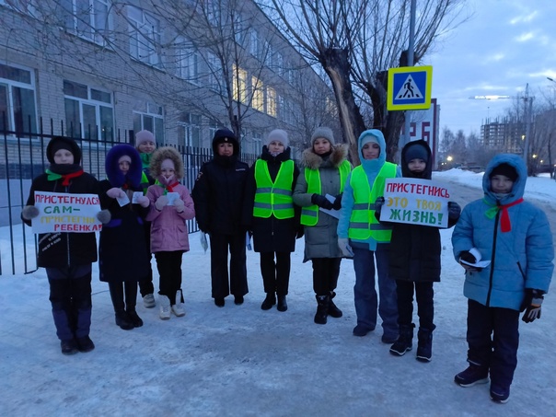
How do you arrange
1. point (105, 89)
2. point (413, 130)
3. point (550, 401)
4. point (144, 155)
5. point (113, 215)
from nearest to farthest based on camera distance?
point (550, 401)
point (113, 215)
point (144, 155)
point (413, 130)
point (105, 89)

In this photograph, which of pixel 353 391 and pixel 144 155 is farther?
pixel 144 155

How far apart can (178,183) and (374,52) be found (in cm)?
771

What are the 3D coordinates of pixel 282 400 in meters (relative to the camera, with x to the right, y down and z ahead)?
(0.03, 1.31, 2.69)

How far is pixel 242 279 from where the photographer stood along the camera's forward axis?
15.2ft

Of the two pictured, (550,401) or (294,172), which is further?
(294,172)

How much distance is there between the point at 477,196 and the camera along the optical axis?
2041 cm

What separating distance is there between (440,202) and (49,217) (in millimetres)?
3160

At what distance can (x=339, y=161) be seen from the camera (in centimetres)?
401

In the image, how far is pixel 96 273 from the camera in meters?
5.78

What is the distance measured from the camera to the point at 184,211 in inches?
163

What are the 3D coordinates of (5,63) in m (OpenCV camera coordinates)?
(-6.52, -3.46, 9.47)

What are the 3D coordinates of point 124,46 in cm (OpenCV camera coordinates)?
(-342, -361, 881)

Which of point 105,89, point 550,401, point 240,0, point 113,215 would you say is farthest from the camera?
point 105,89

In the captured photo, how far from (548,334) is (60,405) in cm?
419

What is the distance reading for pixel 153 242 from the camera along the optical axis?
4.10 meters

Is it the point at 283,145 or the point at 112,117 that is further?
the point at 112,117

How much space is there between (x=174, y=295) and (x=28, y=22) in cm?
457

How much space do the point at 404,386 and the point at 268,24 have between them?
10.3m

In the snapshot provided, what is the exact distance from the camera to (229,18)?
367 inches

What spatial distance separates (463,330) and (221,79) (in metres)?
9.25

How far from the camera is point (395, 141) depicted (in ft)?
30.3

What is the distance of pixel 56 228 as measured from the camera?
10.8 feet
